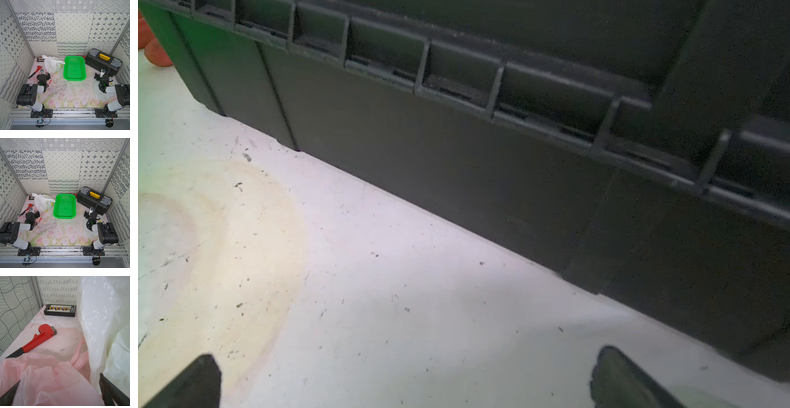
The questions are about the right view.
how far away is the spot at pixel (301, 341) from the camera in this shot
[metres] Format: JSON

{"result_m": 0.175}

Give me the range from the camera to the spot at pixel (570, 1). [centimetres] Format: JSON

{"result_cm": 10.5}

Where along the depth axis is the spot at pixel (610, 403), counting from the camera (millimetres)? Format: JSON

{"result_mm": 99}

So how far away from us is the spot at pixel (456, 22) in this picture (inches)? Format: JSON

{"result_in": 4.8}

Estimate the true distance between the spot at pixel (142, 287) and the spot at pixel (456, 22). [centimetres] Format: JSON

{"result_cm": 19.5}

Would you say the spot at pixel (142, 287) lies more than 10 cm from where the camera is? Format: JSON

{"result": true}

